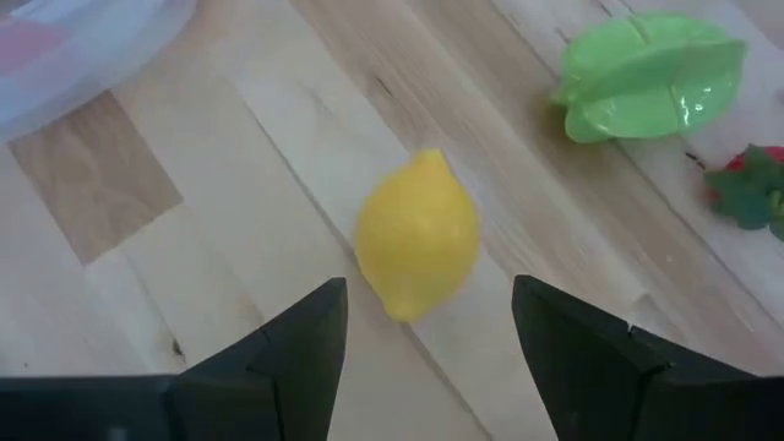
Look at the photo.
Q: A hand reaching in from which edge of the photo is more likely to knock the red strawberry near <749, 184>, right or left?
A: Right.
Q: Which side of the yellow lemon near <417, 233> is the midpoint between the yellow lemon near <417, 233> and the red strawberry near <749, 184>, right or left?
A: Right.
